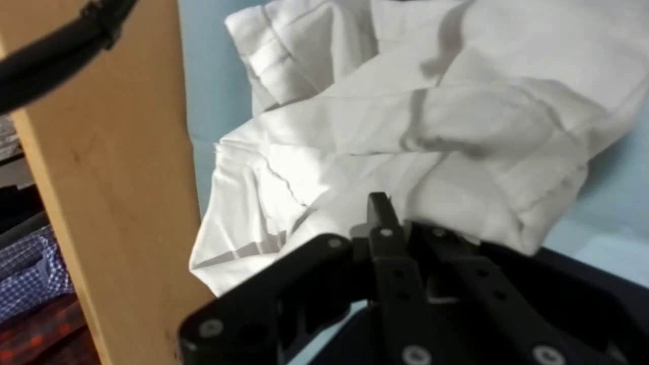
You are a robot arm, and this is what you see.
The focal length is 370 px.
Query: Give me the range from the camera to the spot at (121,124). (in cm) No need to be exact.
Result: 29 cm, roughly.
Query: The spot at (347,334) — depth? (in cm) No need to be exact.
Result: 9 cm from the camera.
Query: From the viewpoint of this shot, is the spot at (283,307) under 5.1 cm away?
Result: No.
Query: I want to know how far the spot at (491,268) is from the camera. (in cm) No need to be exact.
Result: It's 10 cm away.
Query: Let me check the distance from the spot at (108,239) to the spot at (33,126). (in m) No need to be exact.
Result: 0.12 m or so.
